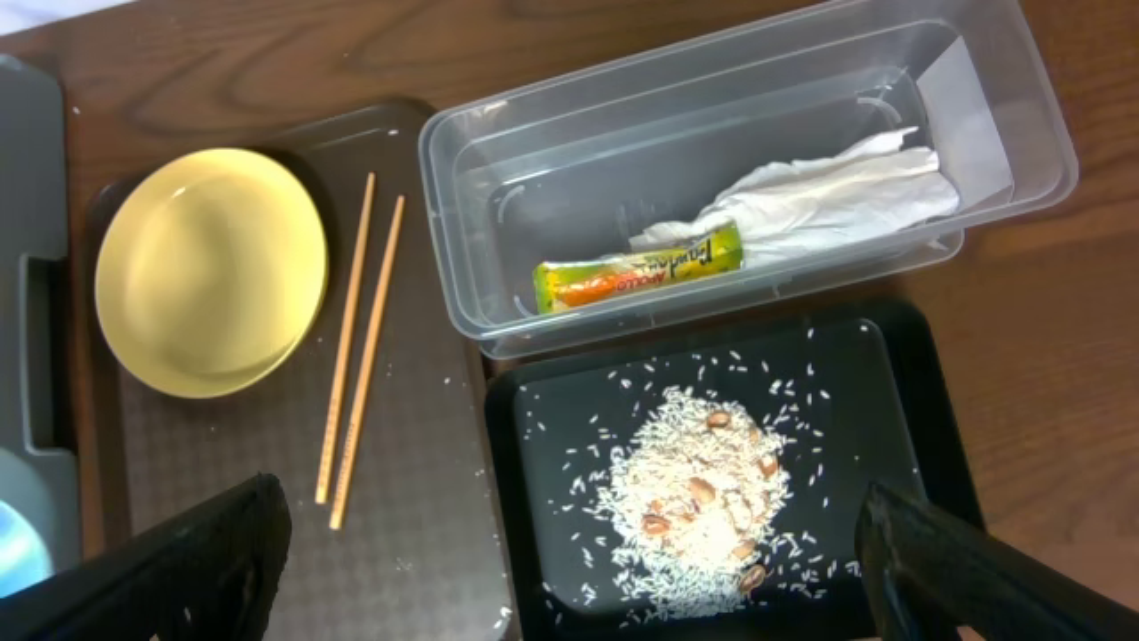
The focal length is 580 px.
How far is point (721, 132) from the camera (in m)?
0.399
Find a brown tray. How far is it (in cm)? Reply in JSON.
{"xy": [397, 577], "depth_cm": 38.9}
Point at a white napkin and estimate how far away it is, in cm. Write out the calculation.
Position in the image: (808, 205)
Edges: (638, 250), (937, 169)
Apparent size = sqrt((937 - 638)^2 + (250 - 169)^2) = 310 px
Real size ≈ 19.1 cm
Depth = focal length * real size / apparent size = 580 * 19.1 / 310 = 35.7 cm
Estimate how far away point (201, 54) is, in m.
0.469
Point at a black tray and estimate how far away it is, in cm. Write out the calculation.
Position in the image: (883, 419)
Edges: (506, 532), (964, 452)
Apparent size = sqrt((964 - 506)^2 + (532 - 452)^2) = 465 px
Real size ≈ 28.3 cm
Depth = focal length * real size / apparent size = 580 * 28.3 / 465 = 35.3 cm
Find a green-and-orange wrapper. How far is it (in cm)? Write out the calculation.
Position in the image: (572, 283)
Edges: (536, 289), (742, 248)
Apparent size = sqrt((742 - 536)^2 + (289 - 248)^2) = 210 px
Real size ≈ 13.2 cm
Depth = focal length * real size / apparent size = 580 * 13.2 / 210 = 36.5 cm
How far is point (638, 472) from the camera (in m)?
0.376
